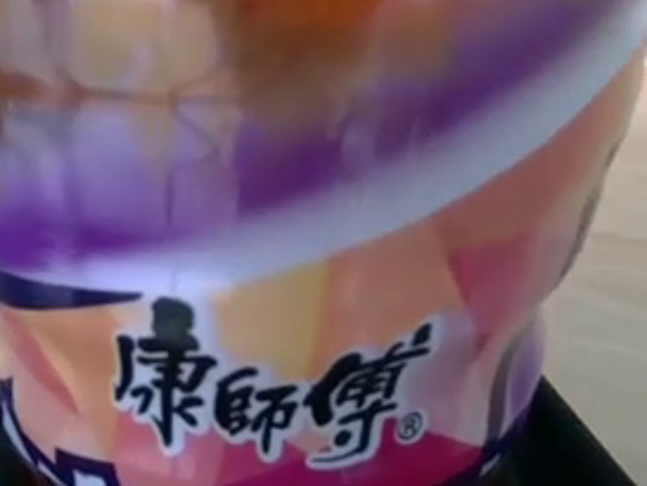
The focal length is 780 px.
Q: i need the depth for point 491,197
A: 6.6cm
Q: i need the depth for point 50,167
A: 5.9cm
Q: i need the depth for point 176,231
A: 6.0cm
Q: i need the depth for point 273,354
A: 6.5cm
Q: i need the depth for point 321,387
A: 6.7cm
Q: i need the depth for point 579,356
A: 36.2cm
